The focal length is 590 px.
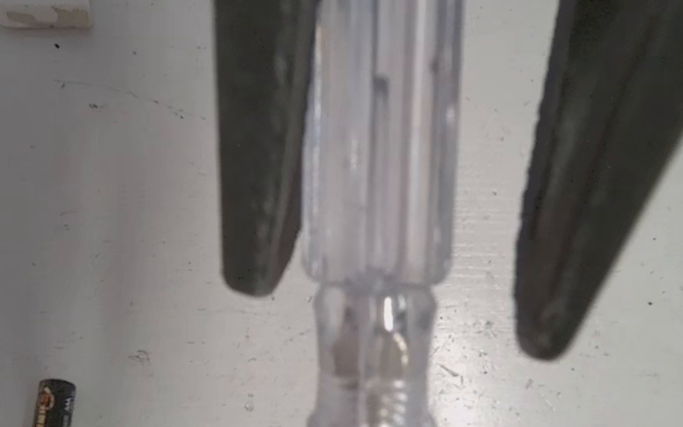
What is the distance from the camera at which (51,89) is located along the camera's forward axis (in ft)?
0.761

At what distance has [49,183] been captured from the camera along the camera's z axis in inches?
8.36

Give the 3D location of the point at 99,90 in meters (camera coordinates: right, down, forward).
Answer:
(-0.091, -0.040, 0.236)

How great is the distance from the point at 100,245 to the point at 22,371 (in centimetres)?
4.7

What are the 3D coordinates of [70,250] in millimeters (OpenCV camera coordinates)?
(-91, 14, 201)

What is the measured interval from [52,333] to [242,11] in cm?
16.0

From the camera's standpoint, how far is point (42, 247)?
20.0 cm

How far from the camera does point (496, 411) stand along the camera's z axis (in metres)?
0.203

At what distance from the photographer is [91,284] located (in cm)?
19.7

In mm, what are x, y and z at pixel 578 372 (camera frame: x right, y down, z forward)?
(90, 57, 218)

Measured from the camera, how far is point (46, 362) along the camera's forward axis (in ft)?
0.593

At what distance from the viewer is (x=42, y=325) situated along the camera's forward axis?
0.611ft

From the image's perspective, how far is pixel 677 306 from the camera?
9.63 inches

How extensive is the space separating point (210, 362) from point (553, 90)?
148 millimetres

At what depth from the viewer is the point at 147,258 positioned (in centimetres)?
20.5
